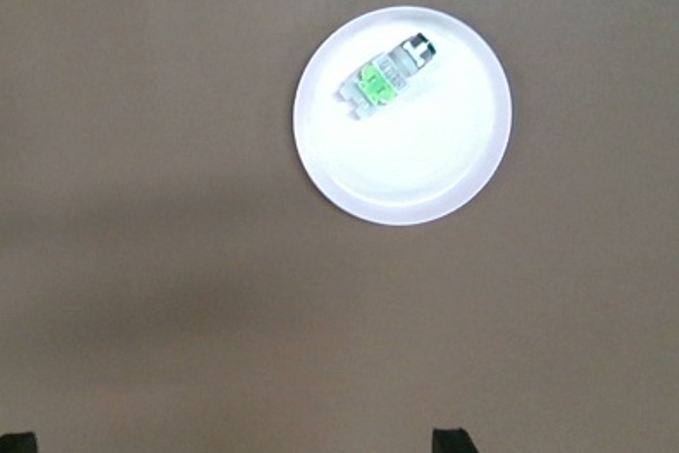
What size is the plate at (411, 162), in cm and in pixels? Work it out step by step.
Actual span ≈ 18.4 cm
Edges: (402, 7), (402, 224)
Span in pixels = 224 - 7 = 217 px
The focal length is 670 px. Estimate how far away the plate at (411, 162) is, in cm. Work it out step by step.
Distance = focal length × actual span / span in pixels = 670 × 18.4 / 217 = 56.8 cm
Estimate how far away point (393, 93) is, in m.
0.550
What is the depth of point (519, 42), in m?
0.566
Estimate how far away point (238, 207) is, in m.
0.600
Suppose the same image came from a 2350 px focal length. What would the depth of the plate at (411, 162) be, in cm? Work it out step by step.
Distance = focal length × actual span / span in pixels = 2350 × 18.4 / 217 = 199.3 cm
